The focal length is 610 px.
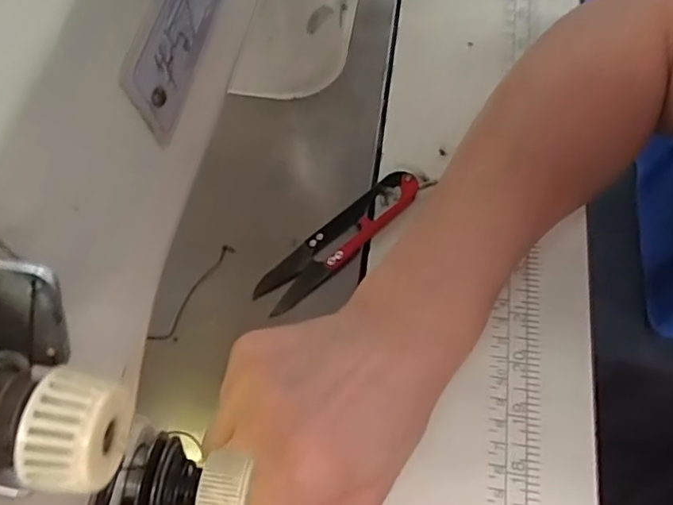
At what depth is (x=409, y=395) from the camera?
24.1 cm

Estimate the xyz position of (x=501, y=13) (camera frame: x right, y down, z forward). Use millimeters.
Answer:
(108, -156, 400)

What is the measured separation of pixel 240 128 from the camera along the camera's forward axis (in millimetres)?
390

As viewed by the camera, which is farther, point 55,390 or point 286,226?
point 286,226

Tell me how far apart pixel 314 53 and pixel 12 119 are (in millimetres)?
273

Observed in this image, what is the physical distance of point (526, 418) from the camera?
28.5 centimetres

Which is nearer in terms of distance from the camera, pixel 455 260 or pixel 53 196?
pixel 53 196

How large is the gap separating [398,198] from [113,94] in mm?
231

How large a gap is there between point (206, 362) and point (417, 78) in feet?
0.829

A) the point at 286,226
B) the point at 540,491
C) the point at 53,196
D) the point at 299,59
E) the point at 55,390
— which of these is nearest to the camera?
the point at 55,390

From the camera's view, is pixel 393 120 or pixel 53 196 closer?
pixel 53 196

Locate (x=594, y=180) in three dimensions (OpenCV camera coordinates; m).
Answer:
(0.127, -0.035, 0.302)

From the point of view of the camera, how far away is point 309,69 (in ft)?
1.160

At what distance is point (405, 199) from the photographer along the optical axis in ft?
1.086

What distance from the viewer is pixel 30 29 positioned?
0.098 meters

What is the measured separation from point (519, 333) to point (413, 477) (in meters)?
0.088

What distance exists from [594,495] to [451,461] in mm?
63

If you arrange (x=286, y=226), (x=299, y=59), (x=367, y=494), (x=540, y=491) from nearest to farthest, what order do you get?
(x=367, y=494) < (x=540, y=491) < (x=299, y=59) < (x=286, y=226)

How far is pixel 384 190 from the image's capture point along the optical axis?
0.333 metres

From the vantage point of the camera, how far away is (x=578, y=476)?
10.78 inches

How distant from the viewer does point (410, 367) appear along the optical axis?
0.803 ft

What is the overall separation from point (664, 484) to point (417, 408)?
245mm

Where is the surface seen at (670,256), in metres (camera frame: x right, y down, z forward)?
(0.525, 0.006, 0.968)
